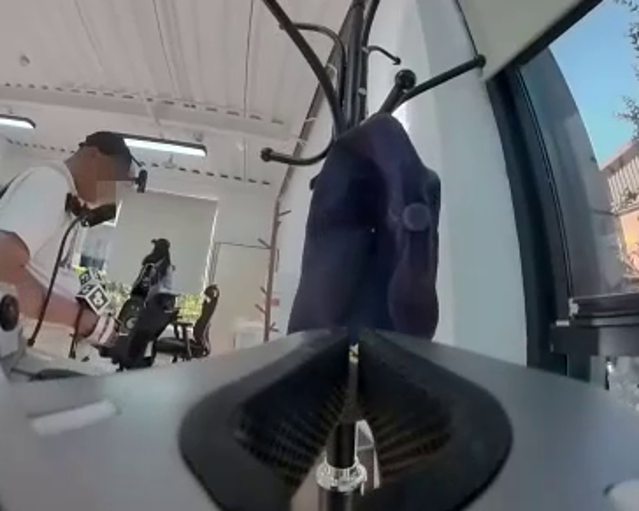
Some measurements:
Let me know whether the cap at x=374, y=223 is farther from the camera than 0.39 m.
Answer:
No.
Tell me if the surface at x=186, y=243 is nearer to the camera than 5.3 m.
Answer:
Yes.
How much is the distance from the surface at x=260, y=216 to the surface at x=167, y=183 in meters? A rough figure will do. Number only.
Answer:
1.6
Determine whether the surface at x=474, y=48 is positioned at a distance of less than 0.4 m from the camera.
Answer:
No.
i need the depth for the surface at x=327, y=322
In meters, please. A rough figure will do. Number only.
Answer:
0.2
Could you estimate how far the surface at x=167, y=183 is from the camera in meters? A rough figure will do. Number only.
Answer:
3.9
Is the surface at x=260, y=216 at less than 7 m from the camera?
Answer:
Yes.
